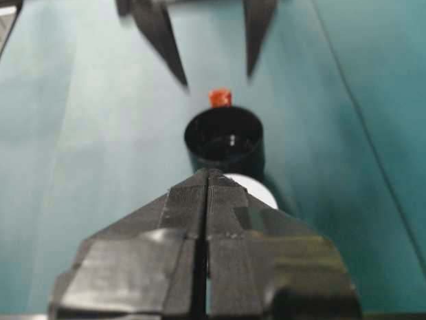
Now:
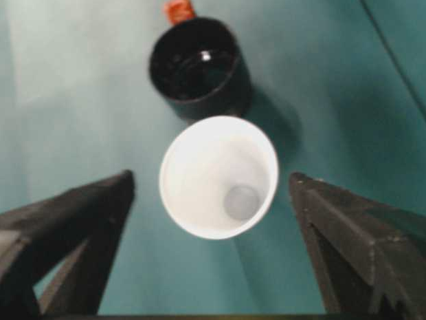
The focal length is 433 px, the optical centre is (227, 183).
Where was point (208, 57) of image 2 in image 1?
[233, 143]
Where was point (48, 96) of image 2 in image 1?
[87, 144]
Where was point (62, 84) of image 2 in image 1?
[102, 138]
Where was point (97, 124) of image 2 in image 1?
[122, 174]
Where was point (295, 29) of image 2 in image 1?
[308, 140]
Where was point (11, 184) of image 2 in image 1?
[28, 205]
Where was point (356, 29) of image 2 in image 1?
[358, 150]
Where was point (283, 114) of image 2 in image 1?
[285, 200]
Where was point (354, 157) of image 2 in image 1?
[339, 246]
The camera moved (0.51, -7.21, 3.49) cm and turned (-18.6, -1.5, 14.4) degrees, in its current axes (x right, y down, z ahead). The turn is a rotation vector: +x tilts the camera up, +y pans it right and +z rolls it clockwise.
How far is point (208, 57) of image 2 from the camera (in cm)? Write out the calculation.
In image 1: (233, 143)
Lens distortion: small
With the camera's turn undone = (233, 143) rotated by (18.6, 1.5, -14.4) degrees = (216, -9)
Parallax in y = -9 - 57 = -66 px
Pixels from centre = -9 - 183 = -192 px
Depth = (focal length · move down - pixels from centre · move ahead) / parallax = (433 · (-7.21) - (-192) · 3.49) / (-66) = (-3121.93 - (-670.08)) / (-66) = -2451.85 / (-66) = 37.1 cm
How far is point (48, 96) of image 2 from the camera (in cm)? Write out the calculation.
In image 1: (87, 144)
Lens distortion: small
With the camera's turn undone = (87, 144) rotated by (18.6, 1.5, -14.4) degrees = (66, 34)
Parallax in y = 34 - 96 = -62 px
Pixels from centre = 34 - 183 = -149 px
Depth = (focal length · move down - pixels from centre · move ahead) / parallax = (433 · (-7.21) - (-149) · 3.49) / (-62) = (-3121.93 - (-520.01)) / (-62) = -2601.92 / (-62) = 42.0 cm
